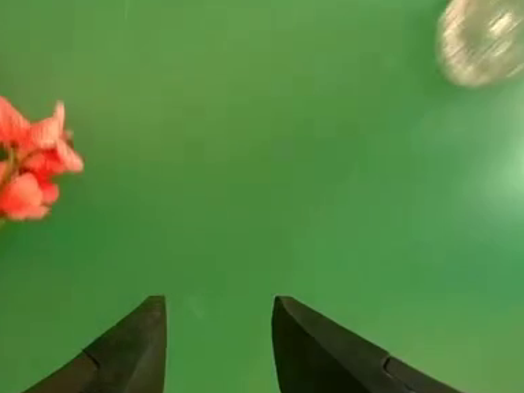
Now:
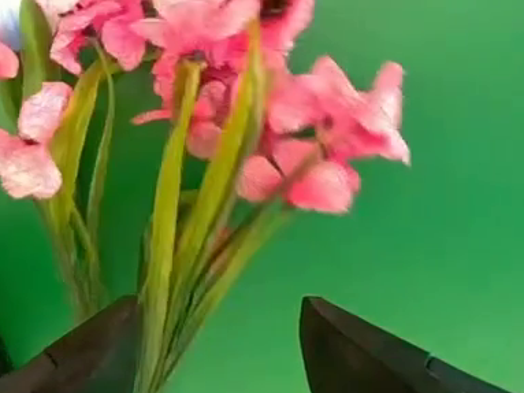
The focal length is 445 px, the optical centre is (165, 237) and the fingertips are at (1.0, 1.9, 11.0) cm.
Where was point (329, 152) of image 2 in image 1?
[22, 168]
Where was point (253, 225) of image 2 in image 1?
out of view
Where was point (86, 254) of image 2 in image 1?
out of view
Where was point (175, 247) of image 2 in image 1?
out of view
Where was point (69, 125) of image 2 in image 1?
out of view
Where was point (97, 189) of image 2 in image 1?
out of view
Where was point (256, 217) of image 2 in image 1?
out of view
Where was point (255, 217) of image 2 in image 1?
out of view
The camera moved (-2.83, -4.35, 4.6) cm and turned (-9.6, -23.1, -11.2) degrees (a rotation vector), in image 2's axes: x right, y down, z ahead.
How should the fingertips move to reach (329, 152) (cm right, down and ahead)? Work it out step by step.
Same point in image 1: (22, 168)
Lens distortion: small
Without the rotation = (22, 168) rotated by (9.6, 23.1, 11.2) degrees = (227, 83)
Shift in x = 227 - 329 = -102 px
Pixels from centre = 227 - 165 = 62 px
Depth = (focal length * move right - pixels from centre * move ahead) / shift = (445 * (-2.83) - 62 * 4.6) / (-102) = (-1259.35 - 285.2) / (-102) = -1544.55 / (-102) = 15.1 cm
Right of the camera = (x - centre x) * depth / focal length = (329 - 165) * 15.1 / 445 = 5.6 cm
Down from the camera = (y - centre y) * depth / focal length = (152 - 237) * 15.1 / 445 = -2.9 cm
Offset = (right, down, depth) - fingertips = (5.6, -2.9, 15.1) - (1.0, 1.9, 11.0) = (4.6, -4.8, 4.1) cm
Between the fingers? no
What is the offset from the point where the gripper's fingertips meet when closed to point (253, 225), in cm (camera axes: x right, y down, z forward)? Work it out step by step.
Same point in image 1: out of view, so can't triangulate
Depth by eye ~ 16.0 cm
Right of the camera = (x - centre x) * depth / focal length = (253 - 165) * 16.0 / 445 = 3.2 cm
Down from the camera = (y - centre y) * depth / focal length = (225 - 237) * 16.0 / 445 = -0.4 cm
Offset = (right, down, depth) - fingertips = (3.2, -0.4, 16.0) - (1.0, 1.9, 11.0) = (2.2, -2.3, 5.0) cm
Between the fingers? no
